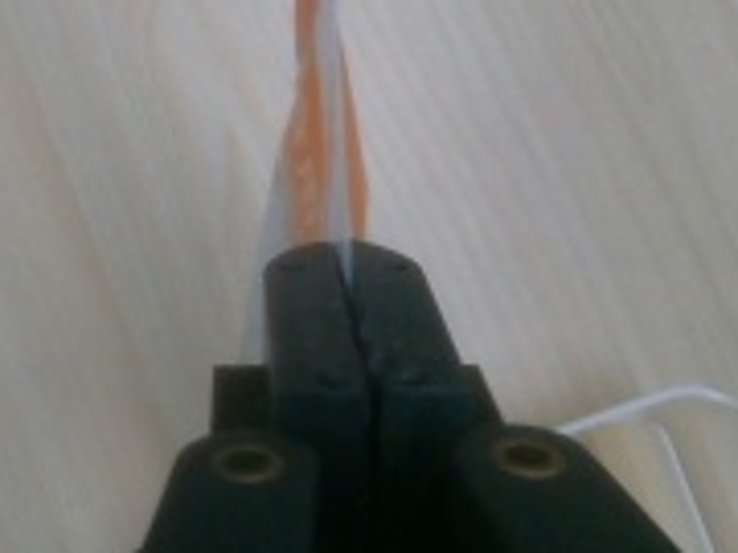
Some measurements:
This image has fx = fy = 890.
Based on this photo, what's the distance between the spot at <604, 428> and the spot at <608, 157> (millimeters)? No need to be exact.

My estimate is 111 mm.

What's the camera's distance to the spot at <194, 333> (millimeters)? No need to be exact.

358 mm, roughly.

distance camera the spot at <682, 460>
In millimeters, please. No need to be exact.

The spot at <682, 460> sits about 375 mm away.

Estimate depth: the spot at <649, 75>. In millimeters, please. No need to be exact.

About 391 mm.

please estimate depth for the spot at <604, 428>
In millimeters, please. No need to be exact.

About 372 mm from the camera.

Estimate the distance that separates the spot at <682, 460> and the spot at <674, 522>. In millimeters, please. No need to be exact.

It's about 24 mm.

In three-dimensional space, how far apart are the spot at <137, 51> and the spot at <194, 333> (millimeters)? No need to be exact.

~122 mm

